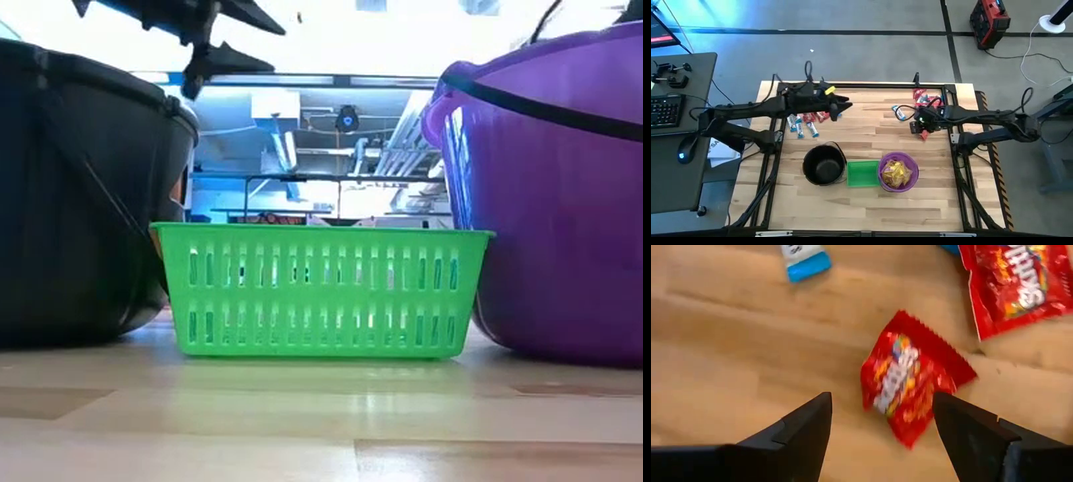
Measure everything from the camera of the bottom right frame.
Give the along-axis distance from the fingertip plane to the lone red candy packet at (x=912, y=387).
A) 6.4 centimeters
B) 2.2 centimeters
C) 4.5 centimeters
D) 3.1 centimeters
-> C
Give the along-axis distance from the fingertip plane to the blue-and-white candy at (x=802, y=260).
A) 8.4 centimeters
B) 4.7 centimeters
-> A
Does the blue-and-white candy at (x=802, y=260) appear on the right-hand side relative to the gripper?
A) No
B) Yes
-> A
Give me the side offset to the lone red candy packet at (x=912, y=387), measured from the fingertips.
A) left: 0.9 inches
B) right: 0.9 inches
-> B
